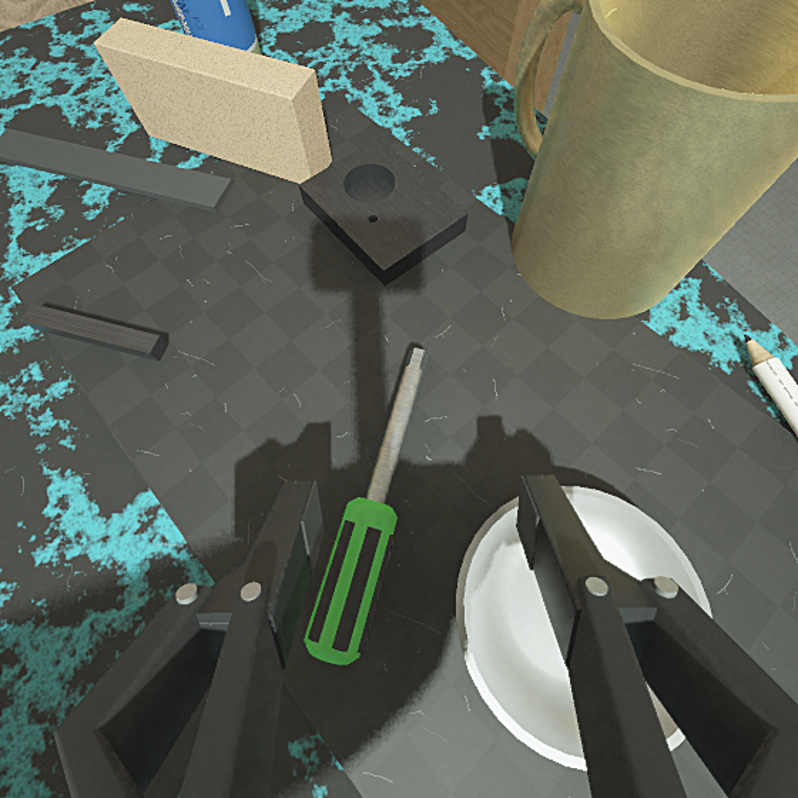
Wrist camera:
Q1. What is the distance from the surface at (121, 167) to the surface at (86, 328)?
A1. 11.6 centimetres

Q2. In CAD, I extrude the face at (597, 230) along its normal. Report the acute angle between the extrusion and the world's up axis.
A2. 90 deg

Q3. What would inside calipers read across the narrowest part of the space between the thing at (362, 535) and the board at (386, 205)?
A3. 4.6 centimetres

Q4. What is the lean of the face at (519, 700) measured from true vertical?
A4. 47 deg

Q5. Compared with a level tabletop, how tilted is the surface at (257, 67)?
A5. 0 deg

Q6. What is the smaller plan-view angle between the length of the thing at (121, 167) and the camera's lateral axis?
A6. 17 deg

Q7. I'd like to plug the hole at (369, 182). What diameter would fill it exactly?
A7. 2.9 centimetres

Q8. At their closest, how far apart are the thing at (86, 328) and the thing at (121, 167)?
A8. 8.6 centimetres

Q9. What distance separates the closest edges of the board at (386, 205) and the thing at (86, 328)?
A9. 10.6 centimetres

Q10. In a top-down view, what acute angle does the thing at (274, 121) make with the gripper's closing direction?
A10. 24 deg

